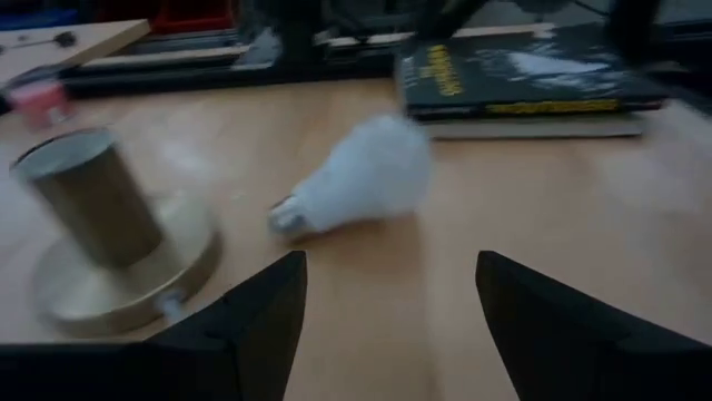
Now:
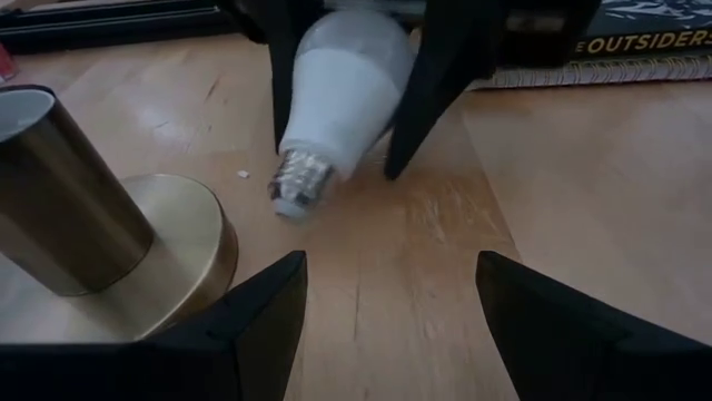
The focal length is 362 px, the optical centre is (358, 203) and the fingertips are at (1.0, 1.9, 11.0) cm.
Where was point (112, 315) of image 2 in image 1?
[130, 283]
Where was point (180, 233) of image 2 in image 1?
[181, 235]
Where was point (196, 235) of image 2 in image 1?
[191, 237]
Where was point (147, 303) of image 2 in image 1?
[154, 277]
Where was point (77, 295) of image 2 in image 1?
[108, 269]
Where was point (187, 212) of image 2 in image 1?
[189, 221]
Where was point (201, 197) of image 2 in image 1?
[201, 211]
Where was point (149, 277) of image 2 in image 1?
[157, 261]
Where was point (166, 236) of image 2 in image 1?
[171, 236]
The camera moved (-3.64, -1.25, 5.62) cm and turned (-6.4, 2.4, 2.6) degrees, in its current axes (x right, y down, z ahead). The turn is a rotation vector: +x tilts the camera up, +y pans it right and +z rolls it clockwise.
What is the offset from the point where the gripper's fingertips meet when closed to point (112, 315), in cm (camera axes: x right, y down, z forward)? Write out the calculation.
Same point in image 1: (130, 283)
Lens distortion: small
With the camera's turn undone = (130, 283) rotated by (6.4, -2.4, -2.6) degrees = (116, 254)
Shift in y = 254 - 315 = -61 px
Pixels from centre = 254 - 203 = 51 px
Depth = (focal length * move down - pixels from centre * move ahead) / shift = (362 * (-1.25) - 51 * 5.62) / (-61) = (-452.5 - 286.62) / (-61) = -739.12 / (-61) = 12.1 cm
Right of the camera = (x - centre x) * depth / focal length = (112 - 358) * 12.1 / 362 = -8.2 cm
Down from the camera = (y - centre y) * depth / focal length = (315 - 203) * 12.1 / 362 = 3.7 cm
Offset = (right, down, depth) - fingertips = (-8.2, 3.7, 12.1) - (1.0, 1.9, 11.0) = (-9.2, 1.8, 1.1) cm
If I closed now, would that point be between the fingertips? no
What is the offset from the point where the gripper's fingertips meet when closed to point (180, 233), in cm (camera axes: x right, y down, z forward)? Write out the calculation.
Same point in image 1: (181, 235)
Lens distortion: small
With the camera's turn undone = (181, 235) rotated by (6.4, -2.4, -2.6) degrees = (163, 203)
Shift in y = 203 - 233 = -30 px
Pixels from centre = 203 - 203 = 0 px
Depth = (focal length * move down - pixels from centre * move ahead) / shift = (362 * (-1.25) - 0 * 5.62) / (-30) = (-452.5 - 0) / (-30) = -452.5 / (-30) = 15.1 cm
Right of the camera = (x - centre x) * depth / focal length = (180 - 358) * 15.1 / 362 = -7.4 cm
Down from the camera = (y - centre y) * depth / focal length = (233 - 203) * 15.1 / 362 = 1.3 cm
Offset = (right, down, depth) - fingertips = (-7.4, 1.3, 15.1) - (1.0, 1.9, 11.0) = (-8.4, -0.6, 4.1) cm
If I closed now, would that point be between the fingertips? no
